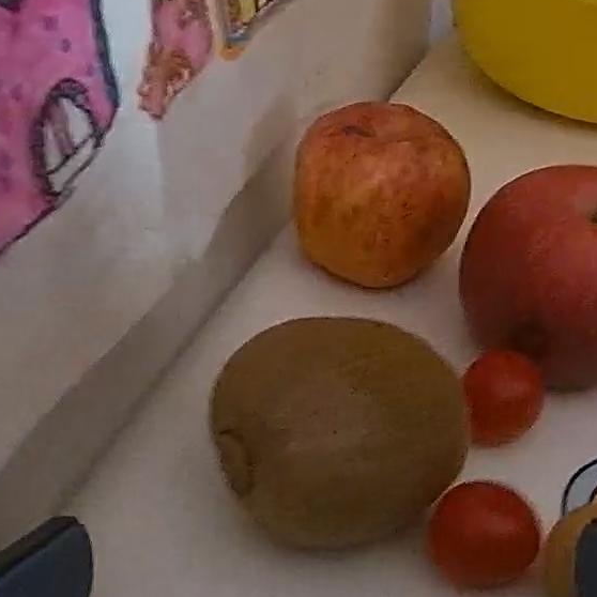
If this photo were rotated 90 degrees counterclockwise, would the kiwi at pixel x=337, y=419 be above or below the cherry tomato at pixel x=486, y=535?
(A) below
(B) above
(A) below
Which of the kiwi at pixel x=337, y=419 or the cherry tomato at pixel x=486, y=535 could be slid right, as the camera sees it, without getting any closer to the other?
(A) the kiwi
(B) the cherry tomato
(B) the cherry tomato
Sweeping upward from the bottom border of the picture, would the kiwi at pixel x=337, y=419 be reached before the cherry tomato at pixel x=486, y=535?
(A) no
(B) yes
(A) no
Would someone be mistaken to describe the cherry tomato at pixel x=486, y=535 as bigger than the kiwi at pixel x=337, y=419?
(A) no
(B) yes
(B) yes
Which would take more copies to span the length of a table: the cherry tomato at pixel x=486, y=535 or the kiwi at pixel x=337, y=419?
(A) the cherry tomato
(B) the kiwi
(A) the cherry tomato
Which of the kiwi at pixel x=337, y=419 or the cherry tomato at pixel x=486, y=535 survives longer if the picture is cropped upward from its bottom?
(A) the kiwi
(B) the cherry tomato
(A) the kiwi
